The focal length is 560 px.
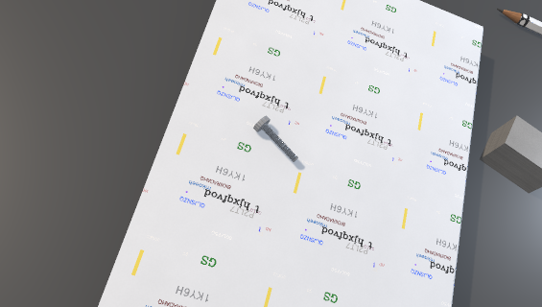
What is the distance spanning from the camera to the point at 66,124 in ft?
0.984

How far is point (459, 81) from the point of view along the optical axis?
13.42 inches

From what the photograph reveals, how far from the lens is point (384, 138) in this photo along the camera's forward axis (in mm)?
312

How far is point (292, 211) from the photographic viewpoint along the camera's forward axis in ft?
0.930

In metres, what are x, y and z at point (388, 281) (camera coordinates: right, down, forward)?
(0.060, 0.066, 0.281)

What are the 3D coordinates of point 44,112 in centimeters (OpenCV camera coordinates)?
(-11.6, -2.1, 30.0)

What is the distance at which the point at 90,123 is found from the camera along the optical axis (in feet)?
0.994

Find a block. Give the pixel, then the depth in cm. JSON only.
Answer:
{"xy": [524, 154], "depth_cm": 32.7}

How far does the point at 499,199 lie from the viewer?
344 millimetres

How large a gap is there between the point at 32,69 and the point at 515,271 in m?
0.298

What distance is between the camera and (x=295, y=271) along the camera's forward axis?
27.2 centimetres

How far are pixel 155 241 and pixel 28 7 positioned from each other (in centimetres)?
15.6

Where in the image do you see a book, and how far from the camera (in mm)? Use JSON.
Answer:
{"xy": [319, 224], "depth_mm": 284}

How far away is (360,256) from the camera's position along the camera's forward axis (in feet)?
0.927

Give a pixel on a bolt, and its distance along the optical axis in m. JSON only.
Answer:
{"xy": [273, 136], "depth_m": 0.290}
